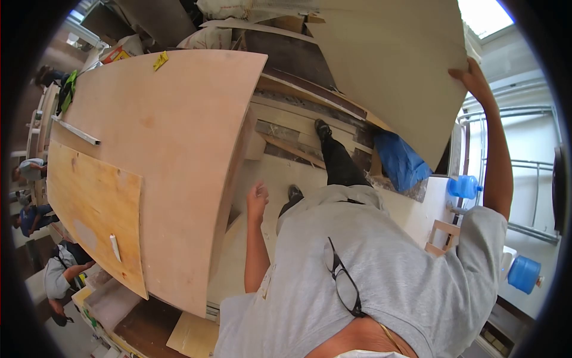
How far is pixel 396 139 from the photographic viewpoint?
1165 millimetres

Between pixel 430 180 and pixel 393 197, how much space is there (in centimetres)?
51.3

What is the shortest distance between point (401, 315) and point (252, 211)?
0.51m

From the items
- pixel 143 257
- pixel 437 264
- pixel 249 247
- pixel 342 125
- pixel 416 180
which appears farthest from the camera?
pixel 342 125

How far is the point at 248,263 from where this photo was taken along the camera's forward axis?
47.8 cm

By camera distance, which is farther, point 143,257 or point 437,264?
point 143,257

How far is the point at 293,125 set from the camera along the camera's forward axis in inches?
54.94

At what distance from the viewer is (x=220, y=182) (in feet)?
2.01

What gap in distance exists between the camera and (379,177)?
4.345 feet

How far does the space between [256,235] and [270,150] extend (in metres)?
0.97

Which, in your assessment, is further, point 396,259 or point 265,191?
point 265,191

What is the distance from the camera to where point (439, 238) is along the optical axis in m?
1.59

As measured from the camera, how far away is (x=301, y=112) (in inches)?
53.87

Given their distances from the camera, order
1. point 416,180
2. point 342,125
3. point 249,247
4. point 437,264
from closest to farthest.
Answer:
point 437,264, point 249,247, point 416,180, point 342,125

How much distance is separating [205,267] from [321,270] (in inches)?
23.61

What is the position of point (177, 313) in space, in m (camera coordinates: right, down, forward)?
(-1.193, 1.337, 1.339)

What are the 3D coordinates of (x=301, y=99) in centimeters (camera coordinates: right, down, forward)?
(10.1, -72.7, 136.6)

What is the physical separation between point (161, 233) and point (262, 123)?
1104mm

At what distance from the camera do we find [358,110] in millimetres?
1157

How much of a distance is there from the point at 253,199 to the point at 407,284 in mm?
527

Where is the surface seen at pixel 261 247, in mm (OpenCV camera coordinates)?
(-85, 182, 539)

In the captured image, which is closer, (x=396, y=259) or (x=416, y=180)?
(x=396, y=259)

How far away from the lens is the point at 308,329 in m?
0.15
